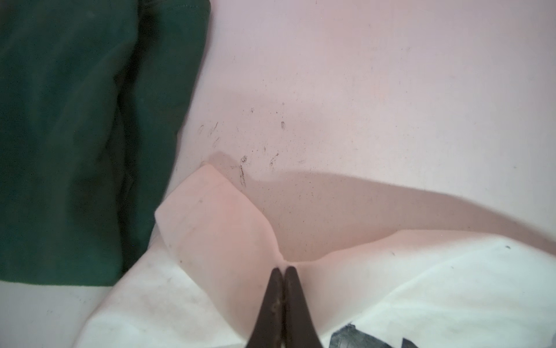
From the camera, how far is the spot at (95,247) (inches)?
Maybe 4.9 in.
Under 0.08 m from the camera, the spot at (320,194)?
No.
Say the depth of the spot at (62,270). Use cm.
It's about 12.5 cm away.
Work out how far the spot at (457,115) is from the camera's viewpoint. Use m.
Around 0.166 m.
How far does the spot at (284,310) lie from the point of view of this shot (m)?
About 0.072 m.
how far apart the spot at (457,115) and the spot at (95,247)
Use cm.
About 28.8 cm apart.
